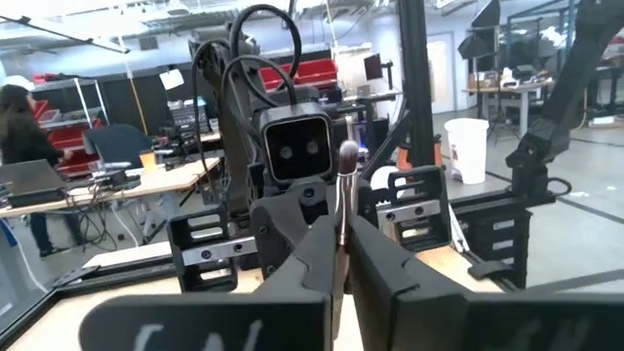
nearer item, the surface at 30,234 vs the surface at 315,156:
The surface at 315,156
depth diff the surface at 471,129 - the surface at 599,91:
-1.15 metres
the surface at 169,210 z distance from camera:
2.28 metres
